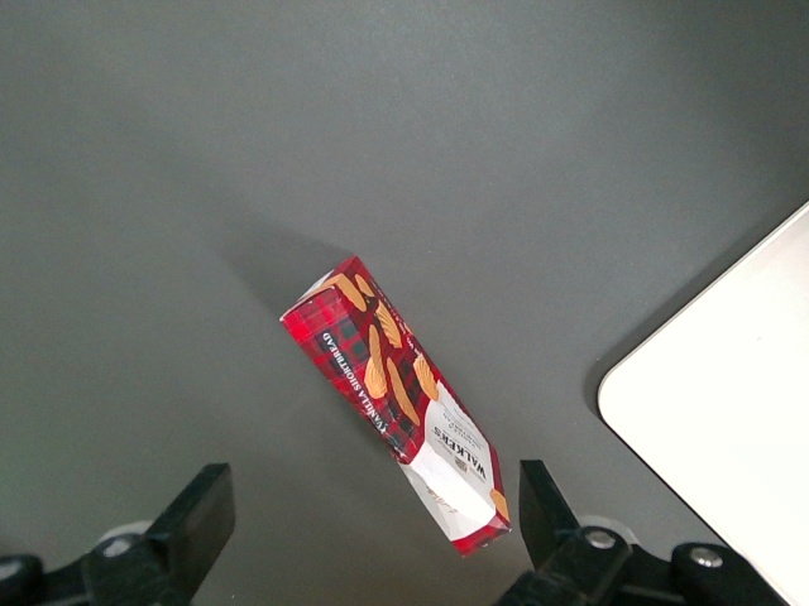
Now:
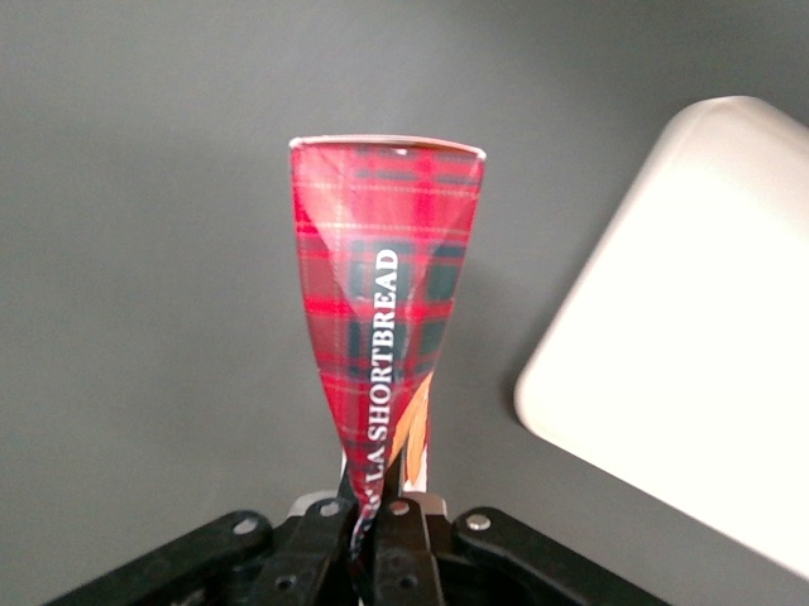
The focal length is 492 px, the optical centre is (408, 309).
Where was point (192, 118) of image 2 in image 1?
[380, 57]
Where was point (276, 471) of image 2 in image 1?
hidden
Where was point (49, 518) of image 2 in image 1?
[166, 395]
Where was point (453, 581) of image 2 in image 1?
on the gripper
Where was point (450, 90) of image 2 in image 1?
[619, 81]
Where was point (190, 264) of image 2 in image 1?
[345, 192]
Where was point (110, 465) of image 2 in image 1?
[230, 359]
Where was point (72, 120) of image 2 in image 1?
[268, 37]
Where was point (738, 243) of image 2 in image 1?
out of view
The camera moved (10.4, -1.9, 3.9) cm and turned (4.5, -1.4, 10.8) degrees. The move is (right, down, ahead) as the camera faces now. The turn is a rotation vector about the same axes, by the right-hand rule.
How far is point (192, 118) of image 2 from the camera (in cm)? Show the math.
Same point in image 1: (380, 57)
Lens distortion: small
Without the rotation = (380, 57) rotated by (-4.5, 1.4, -10.8) degrees = (351, 112)
Disparity in x = 351 - 192 = 159 px
Pixels from centre = 351 - 408 = -57 px
Depth = (focal length · move right - pixels from centre · move ahead) / disparity = (492 · 10.4 - (-57) · 3.9) / 159 = (5116.8 - (-222.3)) / 159 = 5339.1 / 159 = 33.6 cm
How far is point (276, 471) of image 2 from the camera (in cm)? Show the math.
Same point in image 1: hidden, so can't triangulate
Depth ≈ 38.0 cm
